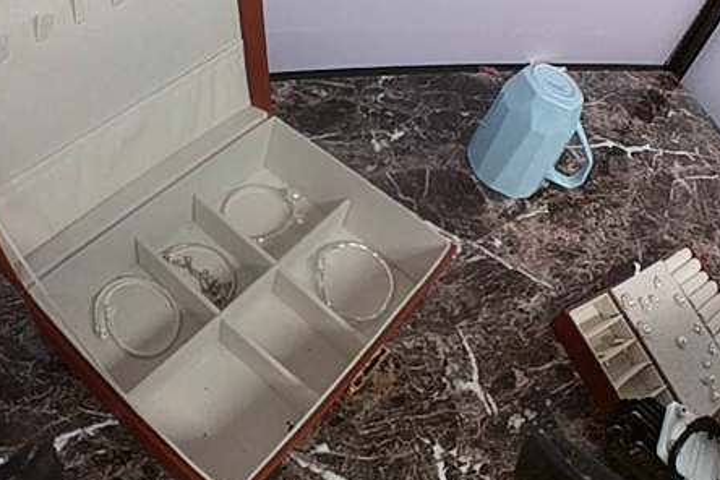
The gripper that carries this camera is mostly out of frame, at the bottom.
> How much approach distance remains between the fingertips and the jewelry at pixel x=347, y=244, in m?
0.303 metres.
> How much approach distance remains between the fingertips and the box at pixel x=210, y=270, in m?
0.272 metres.
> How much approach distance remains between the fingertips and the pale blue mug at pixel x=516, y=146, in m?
0.370 metres.
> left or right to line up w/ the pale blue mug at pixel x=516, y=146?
Right.
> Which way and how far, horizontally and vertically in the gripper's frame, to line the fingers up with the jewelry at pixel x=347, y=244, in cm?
Right: 4.6 centimetres, down: 12.6 centimetres.
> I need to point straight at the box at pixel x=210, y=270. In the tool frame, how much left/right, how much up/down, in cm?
Left: 5.5 centimetres, down: 13.0 centimetres.
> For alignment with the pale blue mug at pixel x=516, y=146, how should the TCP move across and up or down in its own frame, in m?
Right: 0.201 metres, down: 0.070 metres.
